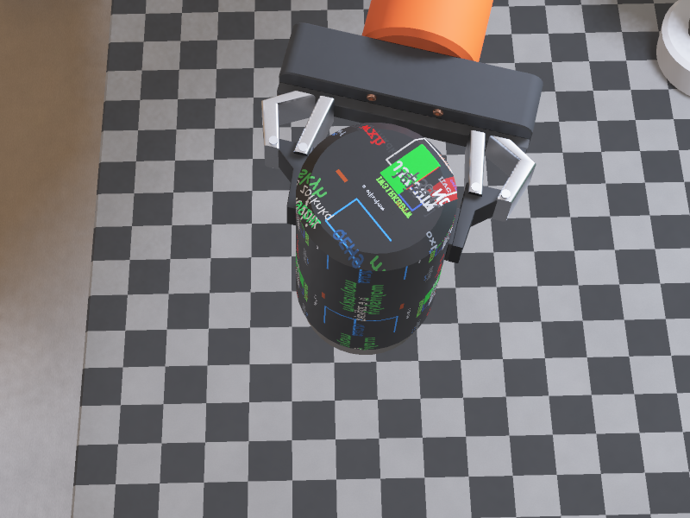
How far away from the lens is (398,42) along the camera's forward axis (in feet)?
2.546

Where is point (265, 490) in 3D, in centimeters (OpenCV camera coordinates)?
(-5.5, 15.9, 105.3)

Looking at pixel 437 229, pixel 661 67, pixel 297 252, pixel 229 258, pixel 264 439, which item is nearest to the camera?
pixel 437 229

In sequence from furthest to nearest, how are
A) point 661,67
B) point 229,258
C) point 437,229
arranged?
point 661,67, point 229,258, point 437,229

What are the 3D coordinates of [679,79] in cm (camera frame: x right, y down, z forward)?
(26.6, -14.2, 122.3)

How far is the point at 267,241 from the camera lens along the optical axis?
116.2 centimetres

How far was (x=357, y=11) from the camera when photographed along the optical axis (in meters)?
1.283

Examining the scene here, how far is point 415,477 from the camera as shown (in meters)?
1.058

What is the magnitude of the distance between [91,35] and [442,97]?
167.4 cm

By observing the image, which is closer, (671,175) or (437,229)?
(437,229)

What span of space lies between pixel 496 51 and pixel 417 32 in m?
0.505

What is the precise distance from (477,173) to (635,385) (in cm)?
39.0

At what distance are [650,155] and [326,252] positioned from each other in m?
0.579

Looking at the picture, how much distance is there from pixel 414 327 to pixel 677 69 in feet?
1.713

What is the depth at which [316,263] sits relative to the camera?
707 mm

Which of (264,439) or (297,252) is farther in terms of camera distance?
(264,439)

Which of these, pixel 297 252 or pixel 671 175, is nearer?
pixel 297 252

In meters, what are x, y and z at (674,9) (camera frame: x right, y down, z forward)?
(0.265, -0.201, 1.236)

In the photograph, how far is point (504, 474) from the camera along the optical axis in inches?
41.67

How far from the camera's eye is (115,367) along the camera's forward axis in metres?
1.105

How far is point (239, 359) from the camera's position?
1.108m

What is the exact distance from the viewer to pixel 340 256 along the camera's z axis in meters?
0.682

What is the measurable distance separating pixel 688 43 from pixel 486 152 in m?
0.492
